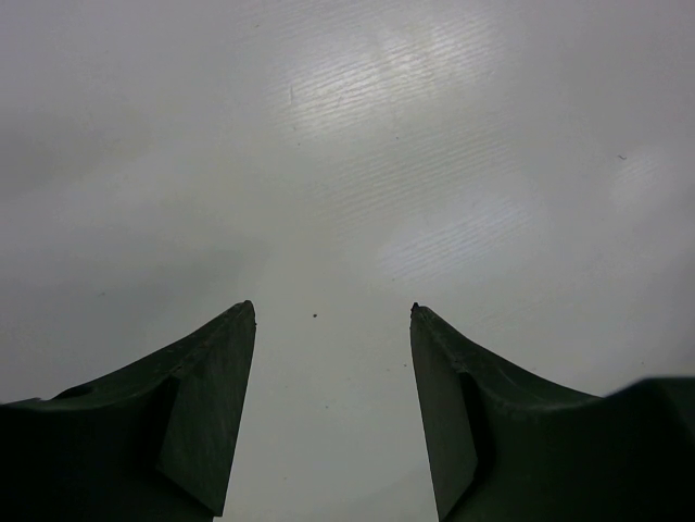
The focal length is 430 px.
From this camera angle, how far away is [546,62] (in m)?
0.308

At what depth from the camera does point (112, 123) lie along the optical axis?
0.775ft

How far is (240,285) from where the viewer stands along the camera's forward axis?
0.954 ft

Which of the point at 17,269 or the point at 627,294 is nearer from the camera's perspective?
the point at 17,269

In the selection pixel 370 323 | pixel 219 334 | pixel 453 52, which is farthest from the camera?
pixel 370 323

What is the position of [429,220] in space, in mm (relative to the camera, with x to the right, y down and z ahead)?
(58, -31, 318)

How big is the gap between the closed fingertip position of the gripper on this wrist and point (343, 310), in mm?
171

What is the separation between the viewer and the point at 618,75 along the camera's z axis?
1.079ft

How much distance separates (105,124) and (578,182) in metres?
0.343

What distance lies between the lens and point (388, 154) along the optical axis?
0.294m

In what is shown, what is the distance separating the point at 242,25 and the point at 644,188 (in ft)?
1.156

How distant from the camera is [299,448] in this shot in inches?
13.60

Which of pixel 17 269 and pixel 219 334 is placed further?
pixel 17 269

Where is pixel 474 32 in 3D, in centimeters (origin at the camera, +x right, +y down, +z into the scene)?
(8.3, -15.5, 28.6)

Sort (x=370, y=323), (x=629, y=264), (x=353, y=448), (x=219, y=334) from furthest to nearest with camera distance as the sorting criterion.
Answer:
(x=629, y=264) → (x=353, y=448) → (x=370, y=323) → (x=219, y=334)

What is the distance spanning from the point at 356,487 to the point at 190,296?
0.754ft

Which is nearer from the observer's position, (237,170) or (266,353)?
(237,170)

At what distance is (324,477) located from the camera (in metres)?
0.362

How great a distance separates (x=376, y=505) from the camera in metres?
0.389

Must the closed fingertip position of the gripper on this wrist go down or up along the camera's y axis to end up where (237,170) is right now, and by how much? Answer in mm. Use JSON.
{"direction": "up", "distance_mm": 76}

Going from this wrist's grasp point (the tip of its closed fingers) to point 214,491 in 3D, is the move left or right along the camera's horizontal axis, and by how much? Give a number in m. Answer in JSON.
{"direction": "left", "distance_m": 0.028}

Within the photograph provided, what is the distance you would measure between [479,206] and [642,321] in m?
0.236

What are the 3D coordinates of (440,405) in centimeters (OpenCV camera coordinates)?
(2.2, 3.5, 10.5)

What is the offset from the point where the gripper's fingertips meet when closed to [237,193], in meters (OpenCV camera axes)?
(-0.066, -0.062, 0.123)

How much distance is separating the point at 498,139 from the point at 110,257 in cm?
27.8

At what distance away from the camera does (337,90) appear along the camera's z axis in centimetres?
27.2

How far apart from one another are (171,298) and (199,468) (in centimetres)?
20.4
